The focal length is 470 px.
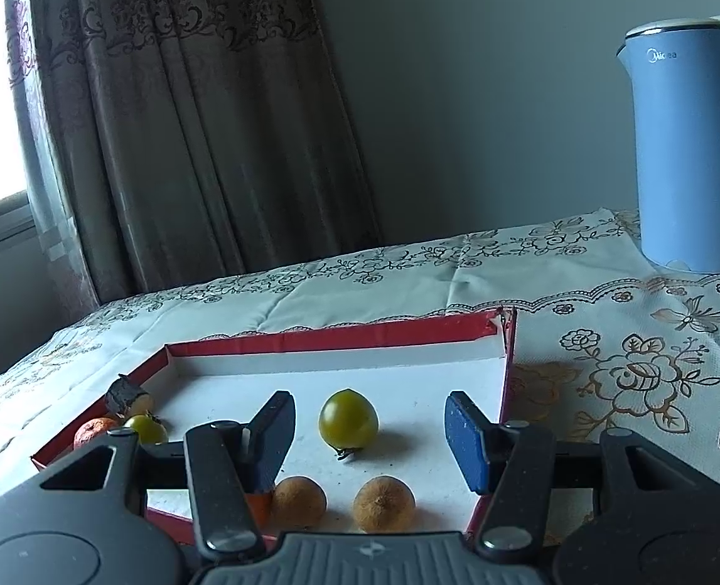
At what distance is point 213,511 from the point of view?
0.208 ft

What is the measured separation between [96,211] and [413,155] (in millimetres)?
834

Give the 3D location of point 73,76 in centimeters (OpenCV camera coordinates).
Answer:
(-58.8, -43.7, 75.4)

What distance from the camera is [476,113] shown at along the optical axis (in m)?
1.10

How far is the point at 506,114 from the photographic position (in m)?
1.06

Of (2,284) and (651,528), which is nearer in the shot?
(651,528)

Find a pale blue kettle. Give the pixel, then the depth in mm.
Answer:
(708, 148), 308 mm

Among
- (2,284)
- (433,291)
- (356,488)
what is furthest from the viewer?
(2,284)

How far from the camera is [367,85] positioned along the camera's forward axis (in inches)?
49.41

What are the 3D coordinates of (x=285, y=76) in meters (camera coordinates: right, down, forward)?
(-0.208, -0.598, 1.200)

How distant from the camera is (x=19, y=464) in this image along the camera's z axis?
1.079 ft

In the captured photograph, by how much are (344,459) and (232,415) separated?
11.3cm

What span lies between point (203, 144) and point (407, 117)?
55.6 cm

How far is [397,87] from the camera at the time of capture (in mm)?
1202

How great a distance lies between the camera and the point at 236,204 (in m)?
1.07

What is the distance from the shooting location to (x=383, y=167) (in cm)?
133.8

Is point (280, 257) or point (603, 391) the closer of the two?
point (603, 391)

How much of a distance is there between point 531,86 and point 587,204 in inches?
12.44
